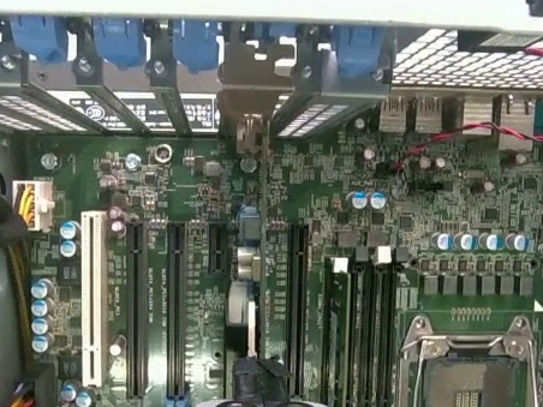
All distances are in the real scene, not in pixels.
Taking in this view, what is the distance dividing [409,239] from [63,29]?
0.191m

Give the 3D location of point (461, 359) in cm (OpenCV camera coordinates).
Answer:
(10.0, 8.2, 25.2)

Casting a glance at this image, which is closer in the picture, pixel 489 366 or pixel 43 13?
pixel 43 13

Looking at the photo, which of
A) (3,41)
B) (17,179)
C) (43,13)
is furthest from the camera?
(17,179)

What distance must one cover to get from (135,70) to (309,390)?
18.3 cm

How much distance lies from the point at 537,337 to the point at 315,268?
12.7cm

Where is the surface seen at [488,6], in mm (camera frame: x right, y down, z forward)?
(42, -38, 96)

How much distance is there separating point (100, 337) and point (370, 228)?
14.5 cm

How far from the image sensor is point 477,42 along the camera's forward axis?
11.4 centimetres

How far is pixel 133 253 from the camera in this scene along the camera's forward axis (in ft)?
0.732

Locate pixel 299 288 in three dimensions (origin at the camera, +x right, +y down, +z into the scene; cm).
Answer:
(1.4, 4.4, 24.1)

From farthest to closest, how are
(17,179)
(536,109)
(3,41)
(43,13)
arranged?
(536,109)
(17,179)
(3,41)
(43,13)

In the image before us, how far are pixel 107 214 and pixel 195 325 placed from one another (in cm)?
7.1

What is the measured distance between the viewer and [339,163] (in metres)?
0.244

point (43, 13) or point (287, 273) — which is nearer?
point (43, 13)

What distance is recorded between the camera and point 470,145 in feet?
0.820

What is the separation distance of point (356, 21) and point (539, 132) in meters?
0.201

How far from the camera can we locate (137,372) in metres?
0.230

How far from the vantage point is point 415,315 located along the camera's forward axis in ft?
0.819

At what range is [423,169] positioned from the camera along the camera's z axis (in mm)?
247

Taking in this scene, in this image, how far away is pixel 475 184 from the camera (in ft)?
0.825

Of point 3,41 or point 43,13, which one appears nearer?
point 43,13

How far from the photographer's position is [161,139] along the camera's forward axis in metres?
0.233
